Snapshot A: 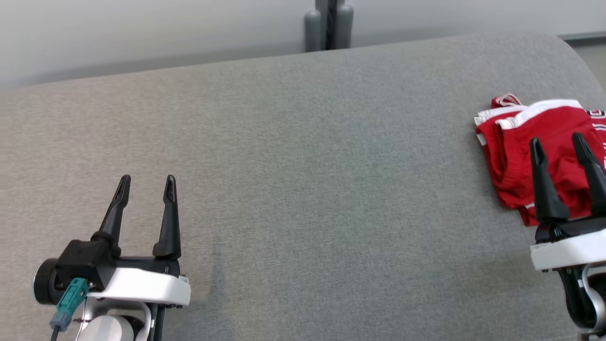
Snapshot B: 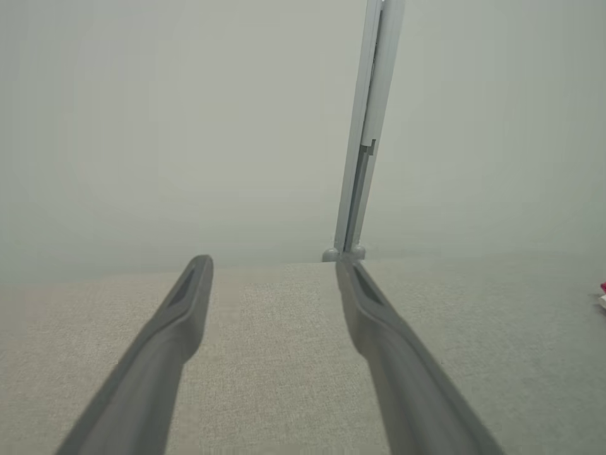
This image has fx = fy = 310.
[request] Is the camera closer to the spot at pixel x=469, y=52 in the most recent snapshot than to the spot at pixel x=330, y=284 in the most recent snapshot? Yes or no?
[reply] no
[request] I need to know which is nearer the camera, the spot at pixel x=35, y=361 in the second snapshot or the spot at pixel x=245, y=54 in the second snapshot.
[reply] the spot at pixel x=35, y=361 in the second snapshot
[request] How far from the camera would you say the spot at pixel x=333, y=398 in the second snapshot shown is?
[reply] 24.8 cm
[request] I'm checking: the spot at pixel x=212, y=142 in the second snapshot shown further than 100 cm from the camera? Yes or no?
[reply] no
